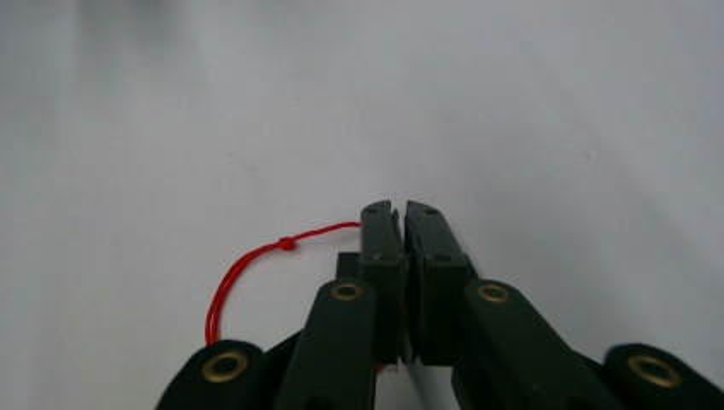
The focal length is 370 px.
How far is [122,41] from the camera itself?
0.163 meters

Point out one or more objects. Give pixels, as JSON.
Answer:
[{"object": "string", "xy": [248, 260]}]

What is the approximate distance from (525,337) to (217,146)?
0.387 ft

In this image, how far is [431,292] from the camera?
6.9cm

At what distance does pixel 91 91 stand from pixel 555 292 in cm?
18.6

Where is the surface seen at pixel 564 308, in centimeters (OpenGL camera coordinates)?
(5.7, -2.9, -10.3)

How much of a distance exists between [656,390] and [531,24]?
149mm

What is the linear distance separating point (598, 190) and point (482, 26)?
83 millimetres

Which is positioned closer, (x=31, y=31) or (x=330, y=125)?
(x=330, y=125)

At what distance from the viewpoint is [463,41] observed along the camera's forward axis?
151 millimetres

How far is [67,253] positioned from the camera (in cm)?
11.9

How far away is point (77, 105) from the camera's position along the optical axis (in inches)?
5.81

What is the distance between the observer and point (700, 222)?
11.2 cm

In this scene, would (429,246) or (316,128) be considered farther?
(316,128)

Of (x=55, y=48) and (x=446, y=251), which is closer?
(x=446, y=251)

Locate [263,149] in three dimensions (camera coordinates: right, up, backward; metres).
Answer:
(-0.035, 0.020, -0.133)

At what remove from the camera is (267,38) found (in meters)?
0.159

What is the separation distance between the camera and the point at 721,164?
12.0 centimetres
